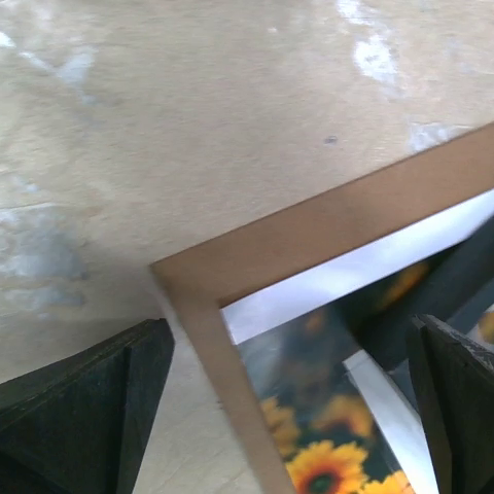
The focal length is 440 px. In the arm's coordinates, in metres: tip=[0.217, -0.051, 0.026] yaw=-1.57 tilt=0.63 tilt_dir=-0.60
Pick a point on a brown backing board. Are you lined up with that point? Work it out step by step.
Brown backing board: pixel (278, 246)
Spot straight below the gripper: (272, 306)
Offset right in the picture: about 0.003 m
Offset up in the picture: about 0.023 m
Picture right, in the arm's axes = (cos(yaw), sin(yaw)) = (cos(-1.57), sin(-1.57)) = (0.001, -1.000)
Picture up, in the arm's axes = (-sin(yaw), cos(yaw)) = (1.000, 0.001)
Move = offset right * picture right + offset up * picture up = 0.003 * (0.001, -1.000) + 0.023 * (1.000, 0.001) = (0.023, -0.003) m
Target = tip + move = (0.217, -0.051) + (0.023, -0.003) = (0.240, -0.054) m
Distance to move = sqrt(0.023^2 + (-0.003)^2) = 0.023 m
Lined up (within 0.02 m)? 0.023 >= 0.02, so no
